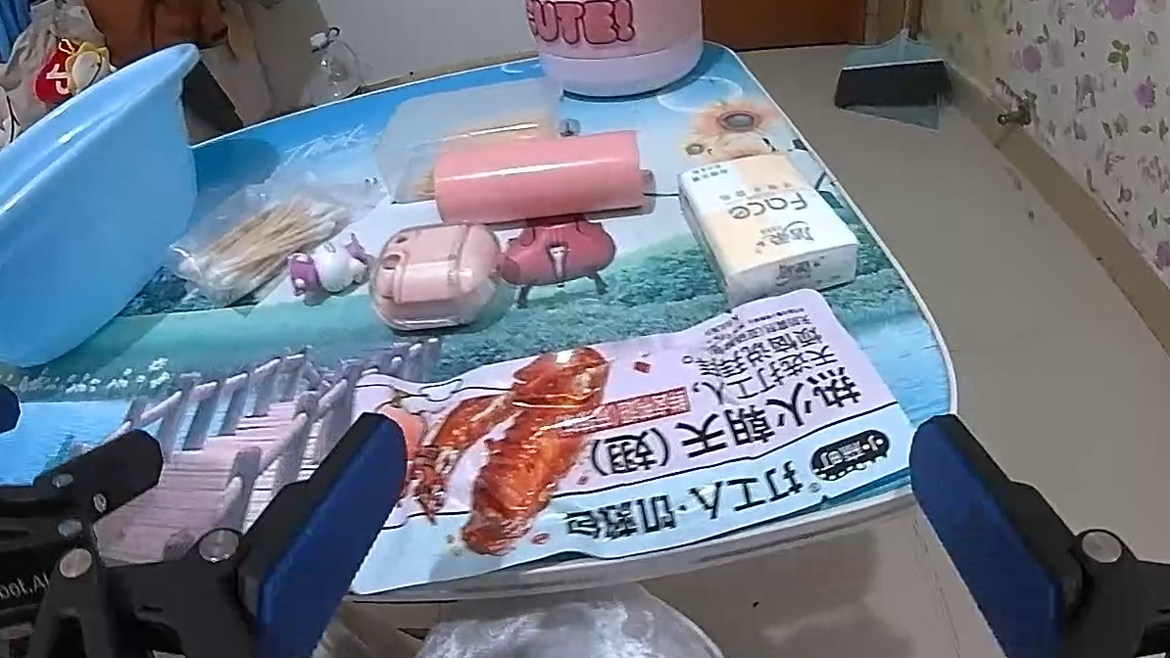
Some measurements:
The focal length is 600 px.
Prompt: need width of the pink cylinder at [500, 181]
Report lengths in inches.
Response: 1.3 inches

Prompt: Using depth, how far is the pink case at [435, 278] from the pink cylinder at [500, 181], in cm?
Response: 6.1 centimeters

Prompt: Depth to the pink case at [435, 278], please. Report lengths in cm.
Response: 19.3 centimeters

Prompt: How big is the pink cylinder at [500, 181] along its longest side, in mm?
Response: 87 millimeters

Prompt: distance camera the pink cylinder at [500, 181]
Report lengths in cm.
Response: 24.0 centimeters

